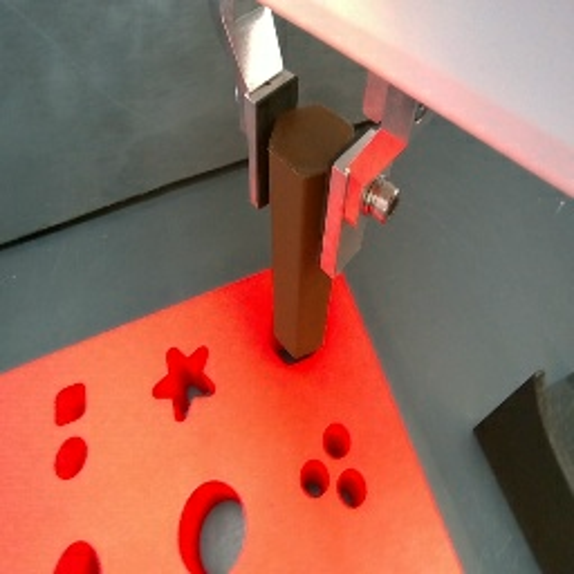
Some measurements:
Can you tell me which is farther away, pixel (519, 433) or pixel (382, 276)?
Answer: Pixel (382, 276), I'd say.
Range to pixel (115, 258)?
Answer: Close to 31.5 centimetres.
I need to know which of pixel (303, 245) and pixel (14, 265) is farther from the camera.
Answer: Pixel (14, 265) is deeper.
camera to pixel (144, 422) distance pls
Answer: I'd say 20.4 centimetres.
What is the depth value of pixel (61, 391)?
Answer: Depth: 21.4 centimetres.
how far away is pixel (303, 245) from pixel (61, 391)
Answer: Estimated: 17.2 centimetres.
